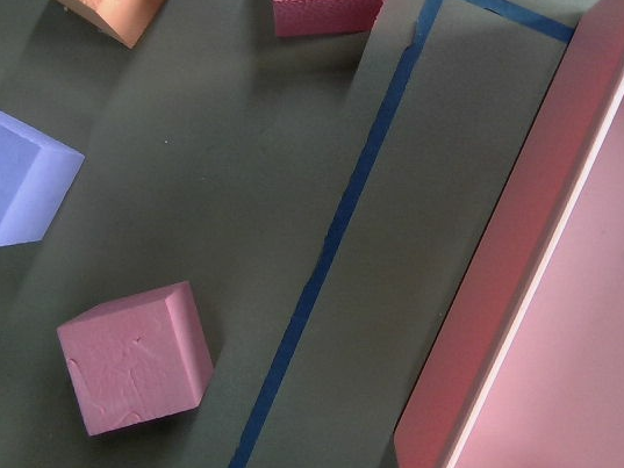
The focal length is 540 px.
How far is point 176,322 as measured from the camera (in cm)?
27.9

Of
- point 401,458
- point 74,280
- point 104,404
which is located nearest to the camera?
point 104,404

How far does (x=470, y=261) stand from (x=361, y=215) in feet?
0.241

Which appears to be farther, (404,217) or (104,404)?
(404,217)

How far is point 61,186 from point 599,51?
0.307 meters

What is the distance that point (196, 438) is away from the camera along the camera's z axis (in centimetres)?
33.9

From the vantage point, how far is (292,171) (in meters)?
0.332

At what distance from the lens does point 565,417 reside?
1.127 ft

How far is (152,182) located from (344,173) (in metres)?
0.119

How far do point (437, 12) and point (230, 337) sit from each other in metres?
0.239

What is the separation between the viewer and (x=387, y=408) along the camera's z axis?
34.2 centimetres

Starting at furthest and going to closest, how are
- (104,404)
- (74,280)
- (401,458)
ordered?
(74,280) → (401,458) → (104,404)

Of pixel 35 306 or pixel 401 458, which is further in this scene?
pixel 35 306

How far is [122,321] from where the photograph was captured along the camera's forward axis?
276 millimetres

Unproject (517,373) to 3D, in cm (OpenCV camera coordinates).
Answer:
(12.8, 8.7, 34.1)

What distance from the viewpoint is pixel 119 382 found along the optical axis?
27.8 centimetres

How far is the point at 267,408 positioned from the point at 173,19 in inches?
9.80

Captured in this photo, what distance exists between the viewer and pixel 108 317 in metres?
0.276

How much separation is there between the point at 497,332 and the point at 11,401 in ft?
0.959

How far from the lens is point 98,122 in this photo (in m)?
0.327

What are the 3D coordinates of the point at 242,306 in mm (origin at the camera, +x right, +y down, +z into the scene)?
(-44, 45, 336)

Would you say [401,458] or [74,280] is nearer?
[401,458]

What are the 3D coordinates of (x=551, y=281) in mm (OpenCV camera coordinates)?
(148, 29, 339)
